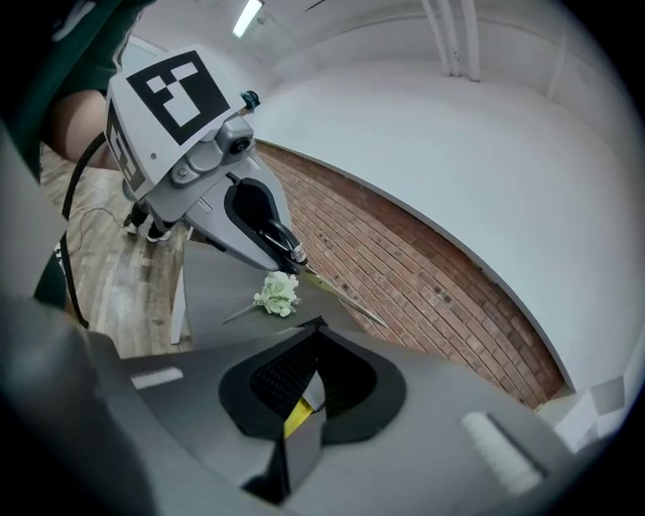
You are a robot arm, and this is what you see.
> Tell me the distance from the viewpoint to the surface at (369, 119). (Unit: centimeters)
about 93.4 centimeters
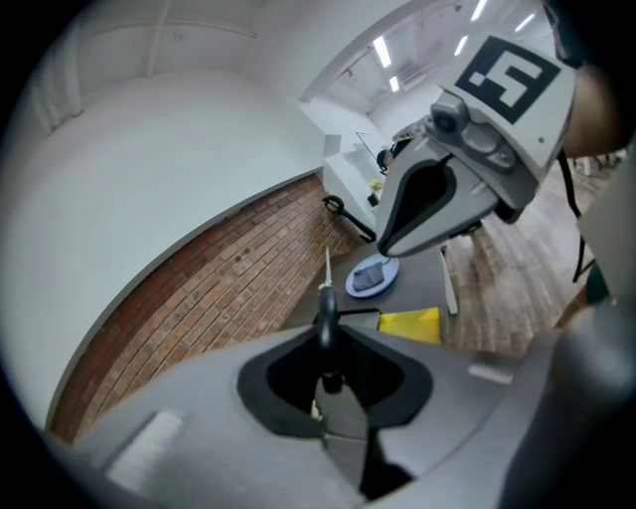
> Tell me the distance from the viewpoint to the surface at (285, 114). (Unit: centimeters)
about 116.8 centimeters
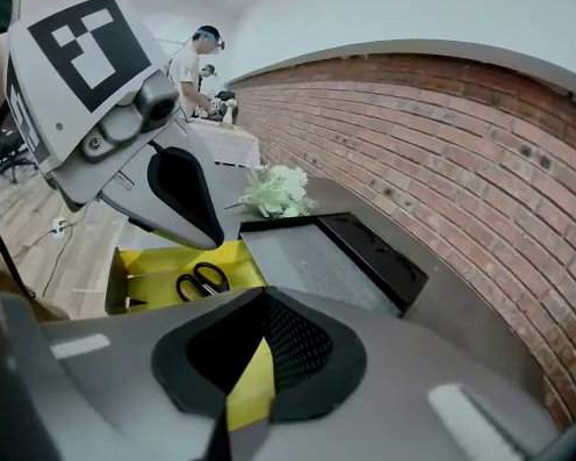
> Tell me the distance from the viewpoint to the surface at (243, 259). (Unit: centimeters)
about 27.6 centimeters
